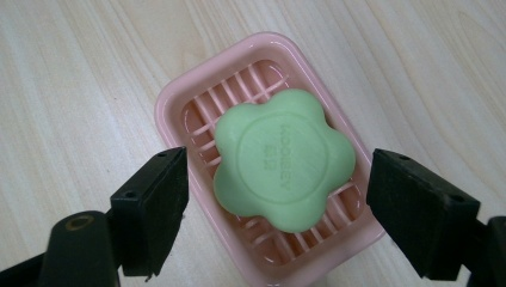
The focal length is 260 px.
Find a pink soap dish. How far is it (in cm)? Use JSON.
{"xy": [263, 67], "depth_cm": 15.5}
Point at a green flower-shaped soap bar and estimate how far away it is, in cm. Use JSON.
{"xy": [287, 164], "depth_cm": 10.9}
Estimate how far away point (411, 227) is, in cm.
7.2
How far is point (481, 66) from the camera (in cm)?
16.4
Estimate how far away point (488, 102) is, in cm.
16.1
